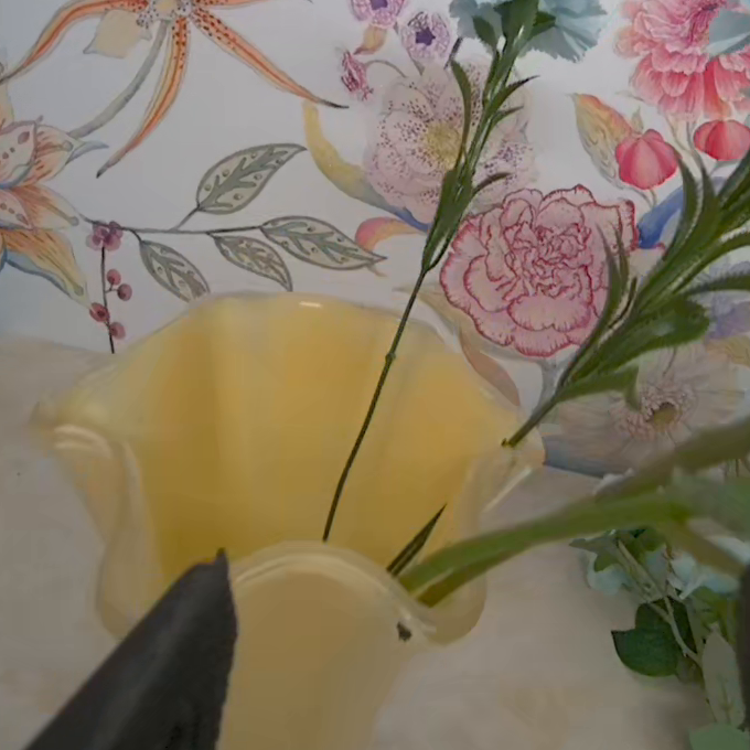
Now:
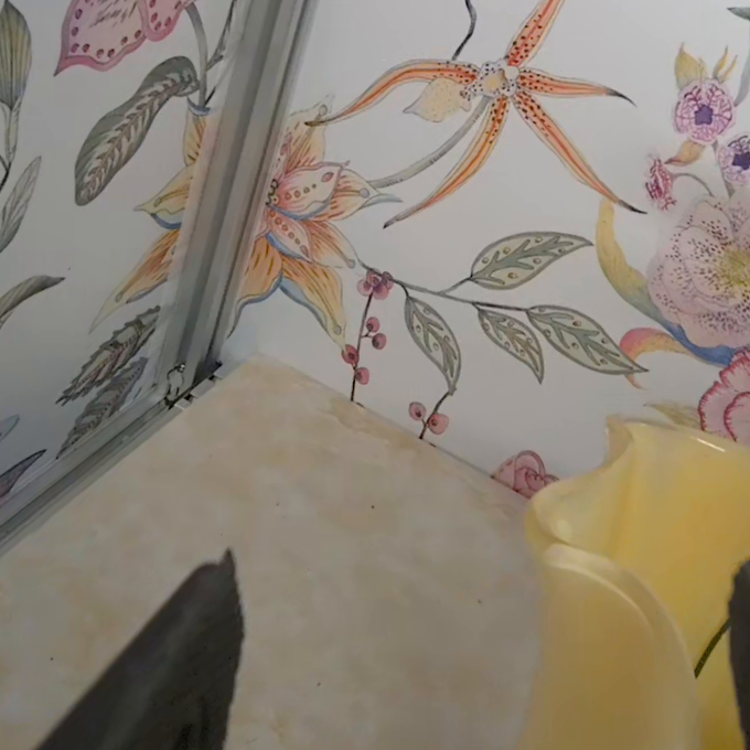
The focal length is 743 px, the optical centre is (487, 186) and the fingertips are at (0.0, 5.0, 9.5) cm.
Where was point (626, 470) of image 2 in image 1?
[185, 343]
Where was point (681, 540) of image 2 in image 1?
[291, 396]
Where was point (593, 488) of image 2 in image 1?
[126, 367]
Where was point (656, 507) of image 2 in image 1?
[258, 370]
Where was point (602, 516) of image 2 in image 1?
[146, 390]
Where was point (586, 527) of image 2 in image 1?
[124, 405]
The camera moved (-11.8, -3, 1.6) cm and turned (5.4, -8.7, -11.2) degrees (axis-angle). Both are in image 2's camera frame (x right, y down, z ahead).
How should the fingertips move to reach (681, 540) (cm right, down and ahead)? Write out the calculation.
In image 1: (291, 396)
Lens distortion: small
Without the rotation = (291, 396) rotated by (-5.4, 8.7, 11.2) degrees = (360, 434)
Disparity in x = 360 - 681 = -321 px
Pixels from centre = 360 - 487 = -127 px
Depth = (focal length · move right - pixels from centre · move ahead) / disparity = (743 · (-11.8) - (-127) · 1.6) / (-321) = (-8767.4 - (-203.2)) / (-321) = -8564.2 / (-321) = 26.7 cm
Right of the camera ≈ 7.0 cm
Down from the camera ≈ 11.9 cm
From the fingertips = (right, down, depth) - fingertips = (7.0, 11.9, 26.7) - (0.0, 5.0, 9.5) = (7.0, 6.9, 17.2) cm
Between the fingers? no
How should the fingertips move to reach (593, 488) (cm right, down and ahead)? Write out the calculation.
In image 1: (126, 367)
Lens distortion: small
Without the rotation = (126, 367) rotated by (-5.4, 8.7, 11.2) degrees = (217, 368)
Disparity in x = 217 - 593 = -376 px
Pixels from centre = 217 - 487 = -270 px
Depth = (focal length · move right - pixels from centre · move ahead) / disparity = (743 · (-11.8) - (-270) · 1.6) / (-376) = (-8767.4 - (-432)) / (-376) = -8335.4 / (-376) = 22.2 cm
Right of the camera ≈ 3.2 cm
Down from the camera ≈ 8.4 cm
From the fingertips = (right, down, depth) - fingertips = (3.2, 8.4, 22.2) - (0.0, 5.0, 9.5) = (3.2, 3.4, 12.7) cm
Between the fingers? no
